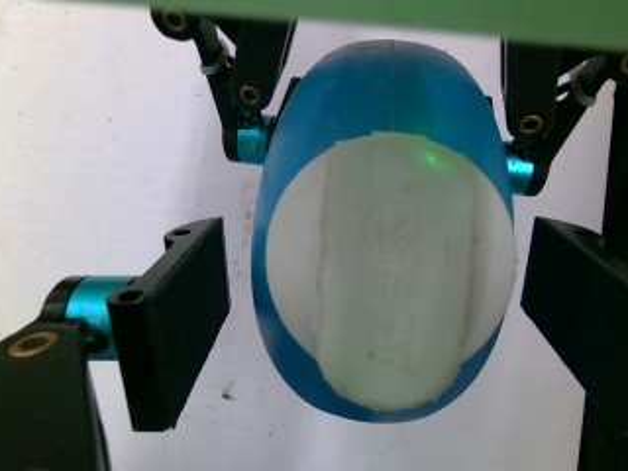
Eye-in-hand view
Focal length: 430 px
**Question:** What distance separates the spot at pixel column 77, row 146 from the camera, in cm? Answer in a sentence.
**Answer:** The distance between the lens and the spot at pixel column 77, row 146 is 34.0 centimetres.

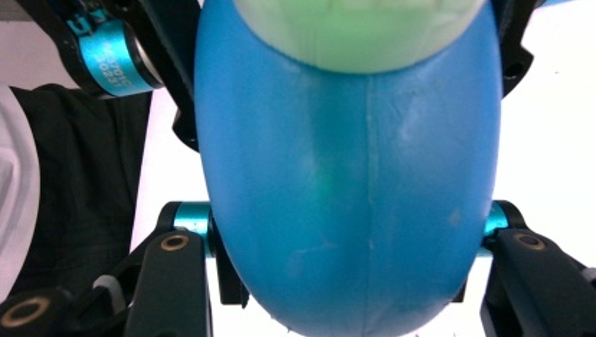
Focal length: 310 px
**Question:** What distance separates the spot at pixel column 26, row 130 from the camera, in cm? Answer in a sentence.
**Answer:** The distance between the lens and the spot at pixel column 26, row 130 is 29.6 centimetres.

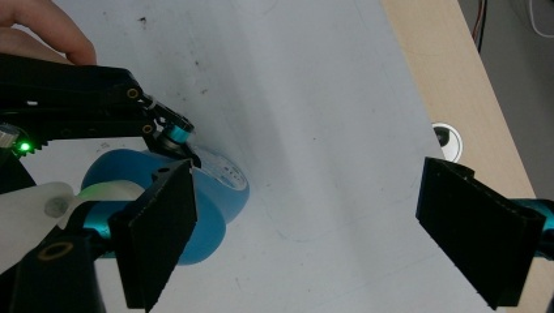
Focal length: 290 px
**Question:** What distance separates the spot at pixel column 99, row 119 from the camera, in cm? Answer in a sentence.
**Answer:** The distance between the lens and the spot at pixel column 99, row 119 is 14.6 centimetres.

